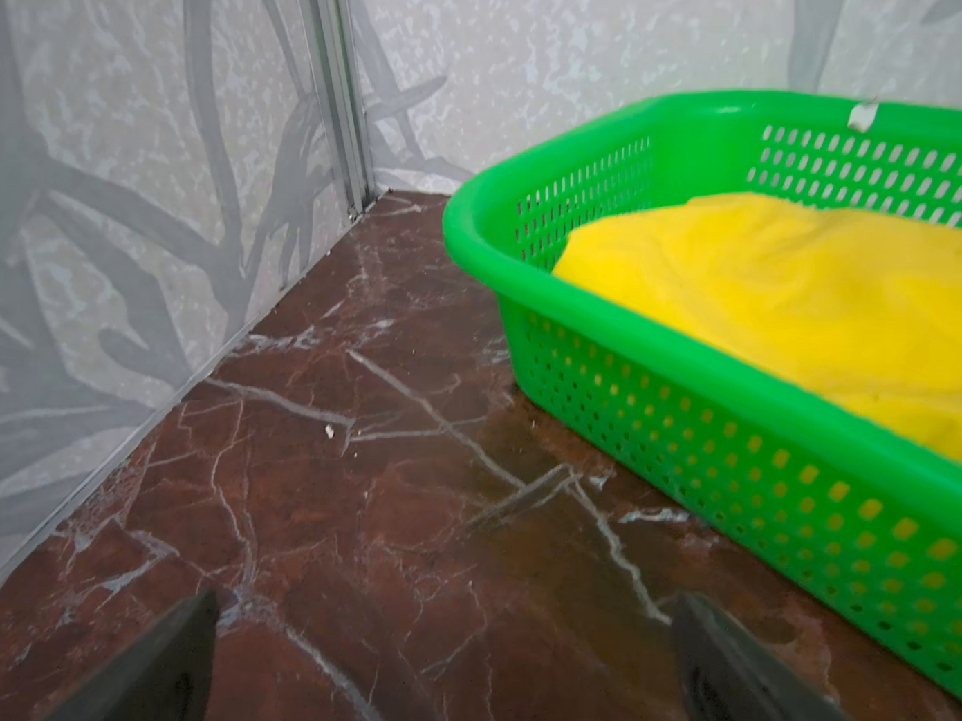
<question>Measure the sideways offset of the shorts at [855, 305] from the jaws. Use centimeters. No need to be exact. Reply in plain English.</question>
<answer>Measured sideways from the fingers, the position of the shorts at [855, 305] is 14 cm right.</answer>
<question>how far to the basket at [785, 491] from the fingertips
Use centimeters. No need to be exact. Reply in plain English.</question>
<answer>The separation between the fingertips and the basket at [785, 491] measures 12 cm.</answer>
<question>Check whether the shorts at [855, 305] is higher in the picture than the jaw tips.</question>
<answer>Yes.</answer>
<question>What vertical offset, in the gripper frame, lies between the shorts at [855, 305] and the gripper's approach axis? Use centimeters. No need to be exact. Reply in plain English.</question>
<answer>On the wrist cam picture, the shorts at [855, 305] is away from where the fingers aim, vertically, by 3 cm up.</answer>
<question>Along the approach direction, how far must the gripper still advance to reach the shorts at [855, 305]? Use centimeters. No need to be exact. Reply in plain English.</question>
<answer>In the gripper's forward direction, the gap from the tips to the shorts at [855, 305] measures 9 cm.</answer>
